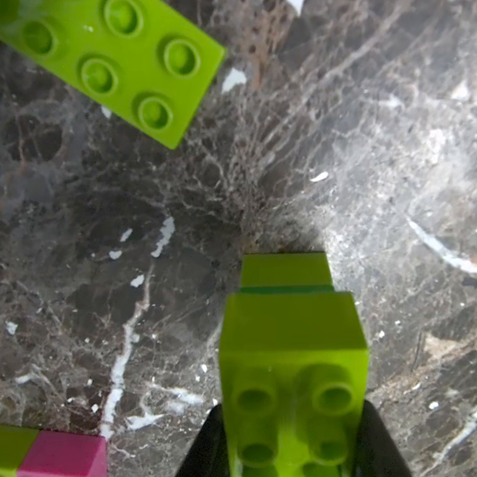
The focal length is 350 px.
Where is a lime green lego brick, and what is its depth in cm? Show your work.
Position in the image: (294, 349)
Opposite edges: (223, 414), (360, 414)
Span in pixels = 360 - 223 = 137 px
Real span ≈ 3.0 cm
Depth = focal length · real span / span in pixels = 350 · 3.0 / 137 = 7.7 cm
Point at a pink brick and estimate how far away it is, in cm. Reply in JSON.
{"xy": [61, 473], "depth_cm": 15.8}
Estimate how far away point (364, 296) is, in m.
0.14
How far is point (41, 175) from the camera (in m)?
0.12
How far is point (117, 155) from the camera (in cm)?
11.5
